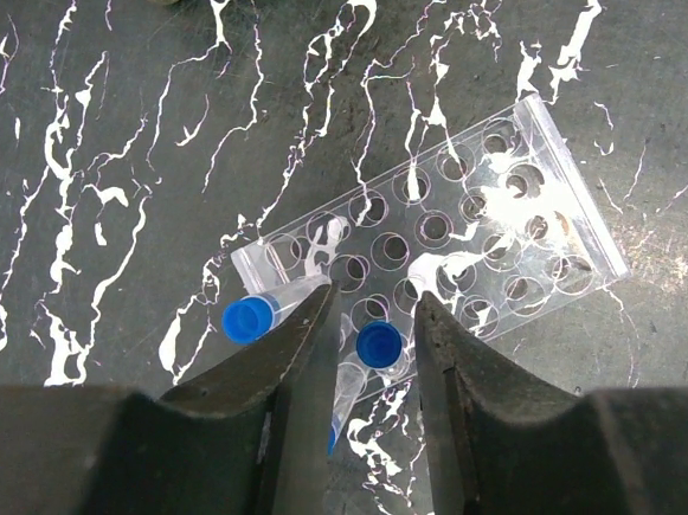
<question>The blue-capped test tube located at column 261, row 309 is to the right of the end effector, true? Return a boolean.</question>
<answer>False</answer>
